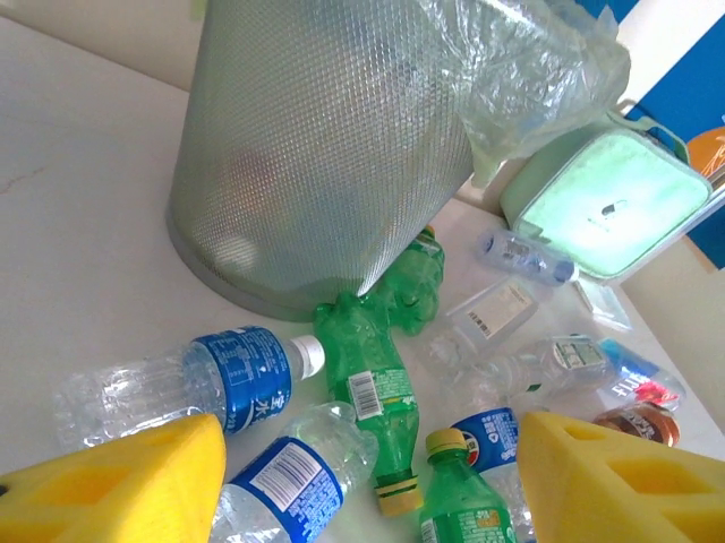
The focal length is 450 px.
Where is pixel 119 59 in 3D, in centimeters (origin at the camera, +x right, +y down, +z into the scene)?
(-29.8, -25.9, 53.9)

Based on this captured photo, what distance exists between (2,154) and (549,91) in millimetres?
411

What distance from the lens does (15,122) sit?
0.387 meters

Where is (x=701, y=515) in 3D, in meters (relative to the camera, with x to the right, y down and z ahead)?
(0.044, 0.032, 0.057)

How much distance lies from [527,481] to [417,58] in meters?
0.196

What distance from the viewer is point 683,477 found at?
2.63 inches

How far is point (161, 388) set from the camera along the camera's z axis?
0.769 ft

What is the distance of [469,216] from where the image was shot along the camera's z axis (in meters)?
0.721

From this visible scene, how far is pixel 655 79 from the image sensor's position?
0.659 metres

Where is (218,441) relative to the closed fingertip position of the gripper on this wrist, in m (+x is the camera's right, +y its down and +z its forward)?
(-0.032, 0.001, -0.002)

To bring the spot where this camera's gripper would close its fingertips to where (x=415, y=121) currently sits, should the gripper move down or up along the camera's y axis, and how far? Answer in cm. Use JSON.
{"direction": "up", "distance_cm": 11.8}

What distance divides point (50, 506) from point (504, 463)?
1.080 ft

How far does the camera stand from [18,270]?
301mm

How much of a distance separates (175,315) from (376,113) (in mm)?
214

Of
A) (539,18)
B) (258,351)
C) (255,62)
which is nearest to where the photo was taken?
(539,18)

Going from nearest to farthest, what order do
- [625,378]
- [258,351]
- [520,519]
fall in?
1. [258,351]
2. [520,519]
3. [625,378]

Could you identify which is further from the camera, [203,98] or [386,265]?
[386,265]

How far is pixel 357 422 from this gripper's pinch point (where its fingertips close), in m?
0.223

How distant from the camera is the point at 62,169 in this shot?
37.8 centimetres

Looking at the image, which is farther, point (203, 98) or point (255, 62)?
point (203, 98)

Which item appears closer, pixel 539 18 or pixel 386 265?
pixel 539 18

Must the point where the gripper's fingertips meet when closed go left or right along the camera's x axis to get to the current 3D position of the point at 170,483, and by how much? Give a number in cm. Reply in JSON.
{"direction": "left", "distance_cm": 3.2}

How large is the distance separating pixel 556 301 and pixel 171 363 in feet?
1.907

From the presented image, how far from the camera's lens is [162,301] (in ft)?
1.117

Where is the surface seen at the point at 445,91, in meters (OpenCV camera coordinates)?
(0.043, -0.094, 0.232)

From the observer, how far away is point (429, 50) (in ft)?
0.699

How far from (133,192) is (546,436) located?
413mm
